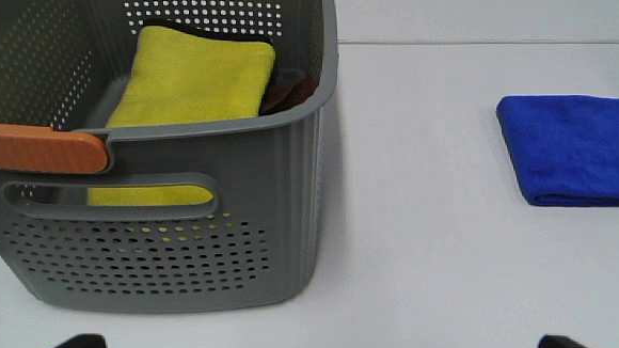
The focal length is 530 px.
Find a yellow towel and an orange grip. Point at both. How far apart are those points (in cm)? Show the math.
Yellow towel: at (192, 87), depth ≈ 51.5 cm
Orange grip: at (43, 149), depth ≈ 25.3 cm
Offset in the image plane ≈ 10.3 cm
Depth offset = 51.5 − 25.3 = 26.2 cm
Straight-line distance = √(offset in the image plane² + depth offset²) = √(10.3² + 26.2²) = 28.2 cm
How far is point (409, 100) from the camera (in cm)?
57.4
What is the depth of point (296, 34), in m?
0.551
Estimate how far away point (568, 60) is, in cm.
62.4
